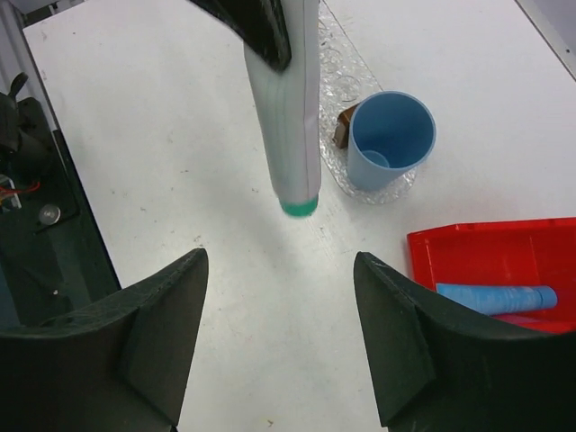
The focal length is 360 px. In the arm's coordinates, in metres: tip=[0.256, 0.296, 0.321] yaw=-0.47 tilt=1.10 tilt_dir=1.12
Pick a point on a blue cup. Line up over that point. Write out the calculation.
Blue cup: pixel (392, 128)
Spot straight below the gripper: (291, 285)
Gap right in the image ≈ 0.122 m
Gap up in the image ≈ 0.181 m
Image right, in the arm's axes = (cos(yaw), sin(yaw)) = (cos(-0.47), sin(-0.47)) = (0.892, -0.453)
Image up, in the arm's axes = (-sin(yaw), cos(yaw)) = (0.453, 0.892)
Move = gap right * image right + gap up * image up = 0.122 * (0.892, -0.453) + 0.181 * (0.453, 0.892) = (0.191, 0.106) m
New position = tip + move = (0.256, 0.296) + (0.191, 0.106) = (0.447, 0.402) m
Distance to move = sqrt(0.191^2 + 0.106^2) = 0.218 m
Already lined up (within 0.02 m)? 0.218 >= 0.02, so no
